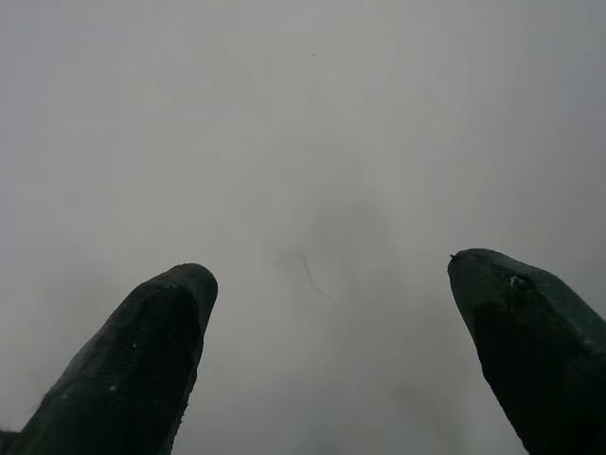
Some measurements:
[INFO] depth reading for the spot at (483, 281): 0.084 m
[INFO] depth at the spot at (585, 314): 0.064 m
[INFO] the spot at (506, 391) depth estimate: 0.077 m
[INFO] depth to the spot at (523, 341): 0.071 m
[INFO] the spot at (542, 426) observed depth: 0.068 m
[INFO] the spot at (147, 309) depth estimate: 0.074 m
[INFO] measured depth of the spot at (185, 292): 0.083 m
